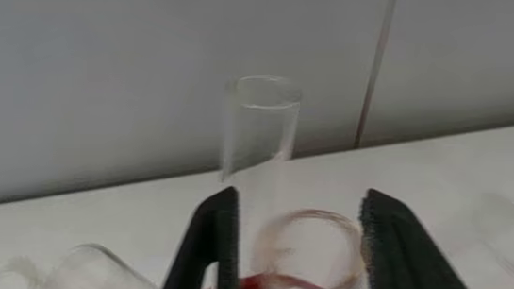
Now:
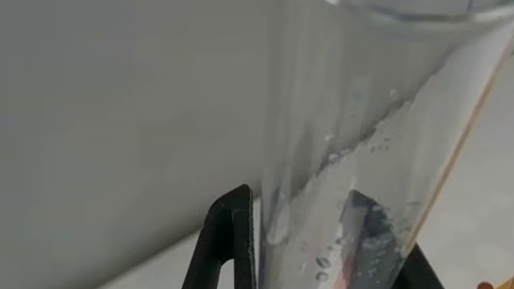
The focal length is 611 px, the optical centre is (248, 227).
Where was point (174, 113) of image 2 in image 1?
out of view
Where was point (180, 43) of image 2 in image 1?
out of view
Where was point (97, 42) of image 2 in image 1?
out of view
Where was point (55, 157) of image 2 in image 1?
out of view
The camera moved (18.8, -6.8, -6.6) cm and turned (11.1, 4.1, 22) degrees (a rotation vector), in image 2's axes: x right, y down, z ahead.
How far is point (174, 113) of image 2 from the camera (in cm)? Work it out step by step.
Same point in image 1: out of view, so can't triangulate
Estimated depth ≈ 36.2 cm
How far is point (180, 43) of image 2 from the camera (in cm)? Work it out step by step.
Same point in image 1: out of view, so can't triangulate
Estimated depth ≈ 33.0 cm
